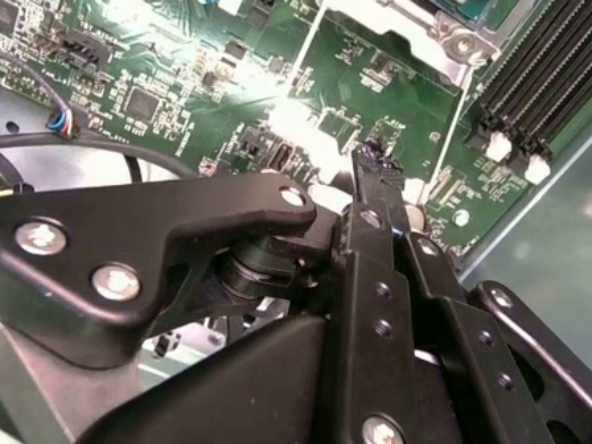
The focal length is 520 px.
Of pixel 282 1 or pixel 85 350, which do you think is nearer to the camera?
pixel 85 350

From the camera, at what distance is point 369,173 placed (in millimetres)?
156

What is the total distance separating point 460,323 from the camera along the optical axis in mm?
95

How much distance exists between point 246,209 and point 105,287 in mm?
38

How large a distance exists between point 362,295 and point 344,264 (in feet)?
0.037

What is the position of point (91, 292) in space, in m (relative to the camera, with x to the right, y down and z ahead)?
(-0.026, 0.009, 0.068)

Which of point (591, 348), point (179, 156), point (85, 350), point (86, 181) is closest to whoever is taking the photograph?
point (85, 350)

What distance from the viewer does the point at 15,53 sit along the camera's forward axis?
0.680 feet

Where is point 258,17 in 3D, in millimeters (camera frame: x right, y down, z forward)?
(-13, -69, 177)

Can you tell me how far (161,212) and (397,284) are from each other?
4.5 centimetres

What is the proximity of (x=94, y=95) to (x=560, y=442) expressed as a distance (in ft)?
0.658

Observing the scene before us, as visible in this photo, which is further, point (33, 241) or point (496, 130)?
point (496, 130)

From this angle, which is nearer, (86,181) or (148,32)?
(148,32)

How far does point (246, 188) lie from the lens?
110mm

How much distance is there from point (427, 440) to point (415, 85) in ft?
0.521

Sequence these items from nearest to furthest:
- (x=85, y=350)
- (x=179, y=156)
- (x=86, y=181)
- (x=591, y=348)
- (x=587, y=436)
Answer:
1. (x=85, y=350)
2. (x=587, y=436)
3. (x=591, y=348)
4. (x=179, y=156)
5. (x=86, y=181)

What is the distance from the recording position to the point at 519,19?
0.187 meters

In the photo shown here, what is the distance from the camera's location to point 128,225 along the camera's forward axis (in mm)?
83

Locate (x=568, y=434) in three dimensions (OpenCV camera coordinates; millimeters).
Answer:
(53, 41, 97)

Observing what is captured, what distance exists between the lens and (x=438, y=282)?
4.48 inches

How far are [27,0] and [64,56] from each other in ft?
0.072

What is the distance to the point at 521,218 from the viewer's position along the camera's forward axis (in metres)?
0.229

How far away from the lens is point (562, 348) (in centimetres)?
10.8
